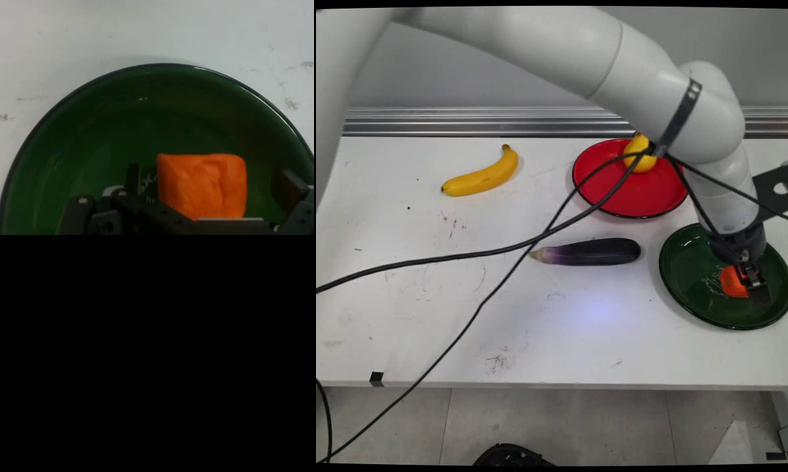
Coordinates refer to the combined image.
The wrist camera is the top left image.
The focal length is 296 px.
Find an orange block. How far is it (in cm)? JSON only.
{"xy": [202, 185], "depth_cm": 18.3}
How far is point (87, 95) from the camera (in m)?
0.226
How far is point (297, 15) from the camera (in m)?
0.278
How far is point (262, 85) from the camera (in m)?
0.261
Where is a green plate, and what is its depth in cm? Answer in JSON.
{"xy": [98, 127], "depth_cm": 24.1}
